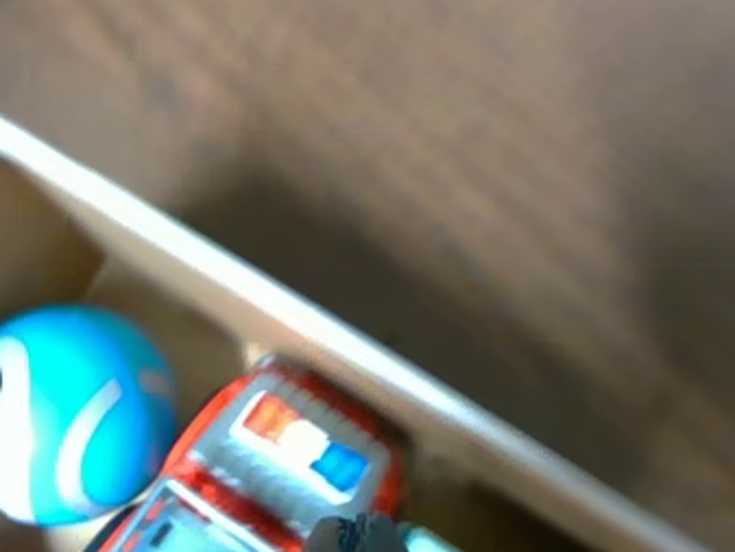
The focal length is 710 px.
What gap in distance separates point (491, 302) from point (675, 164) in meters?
0.086

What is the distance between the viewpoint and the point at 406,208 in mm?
248

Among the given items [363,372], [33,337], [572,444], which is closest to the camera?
[363,372]

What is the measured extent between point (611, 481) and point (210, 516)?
14.0 cm

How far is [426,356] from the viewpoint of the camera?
0.235 meters

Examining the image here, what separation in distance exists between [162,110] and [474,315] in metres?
0.131

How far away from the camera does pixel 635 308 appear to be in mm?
244

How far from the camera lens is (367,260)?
0.795ft

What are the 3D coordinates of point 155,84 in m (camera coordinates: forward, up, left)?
(0.255, 0.069, 0.076)

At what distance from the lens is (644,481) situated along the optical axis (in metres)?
0.229

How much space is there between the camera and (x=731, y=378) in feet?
0.787

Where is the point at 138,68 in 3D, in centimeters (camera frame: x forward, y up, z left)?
(25.6, 7.4, 8.3)

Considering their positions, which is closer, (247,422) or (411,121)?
(247,422)

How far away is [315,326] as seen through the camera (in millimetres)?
136

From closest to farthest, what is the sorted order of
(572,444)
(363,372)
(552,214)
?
(363,372) < (572,444) < (552,214)

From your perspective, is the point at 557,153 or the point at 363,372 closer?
the point at 363,372

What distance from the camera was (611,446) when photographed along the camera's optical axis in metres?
0.231

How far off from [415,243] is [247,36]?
3.90 inches

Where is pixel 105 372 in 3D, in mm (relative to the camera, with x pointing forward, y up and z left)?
(173, -24, 65)

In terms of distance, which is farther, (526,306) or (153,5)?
(153,5)

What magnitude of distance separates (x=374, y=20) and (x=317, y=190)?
0.070 metres

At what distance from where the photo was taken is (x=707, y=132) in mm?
263

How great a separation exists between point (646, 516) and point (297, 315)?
153 millimetres
